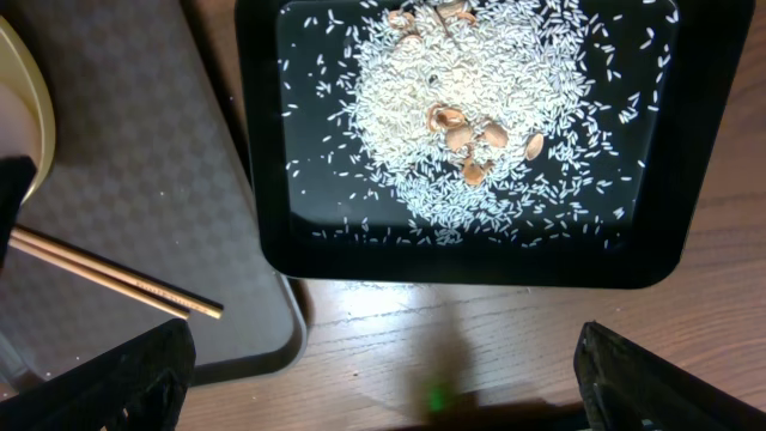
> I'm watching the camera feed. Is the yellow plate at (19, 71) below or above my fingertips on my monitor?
Above.
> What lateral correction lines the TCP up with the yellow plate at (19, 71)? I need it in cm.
Left: 25.1 centimeters.
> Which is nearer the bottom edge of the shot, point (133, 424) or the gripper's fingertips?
Point (133, 424).
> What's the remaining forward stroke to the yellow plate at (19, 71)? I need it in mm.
211 millimeters.
